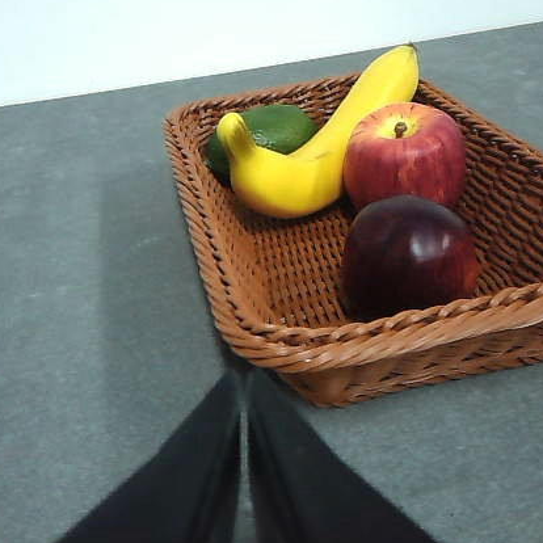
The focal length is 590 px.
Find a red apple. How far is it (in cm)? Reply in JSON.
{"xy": [408, 144], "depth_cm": 32.6}
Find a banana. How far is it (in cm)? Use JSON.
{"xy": [297, 184], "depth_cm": 35.5}
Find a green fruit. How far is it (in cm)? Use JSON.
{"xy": [282, 129], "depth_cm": 40.8}
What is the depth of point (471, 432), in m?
0.251
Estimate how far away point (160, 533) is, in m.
0.070
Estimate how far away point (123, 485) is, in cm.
8.0
